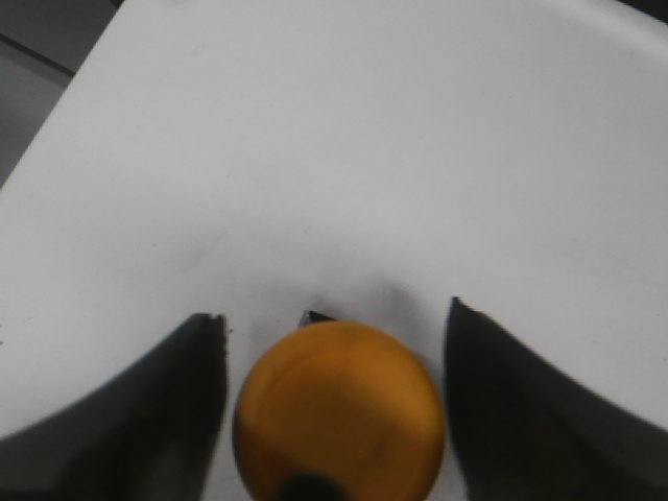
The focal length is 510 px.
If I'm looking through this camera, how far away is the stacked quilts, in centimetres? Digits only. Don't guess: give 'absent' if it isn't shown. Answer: absent
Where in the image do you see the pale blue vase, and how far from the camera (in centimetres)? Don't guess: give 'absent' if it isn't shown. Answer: absent
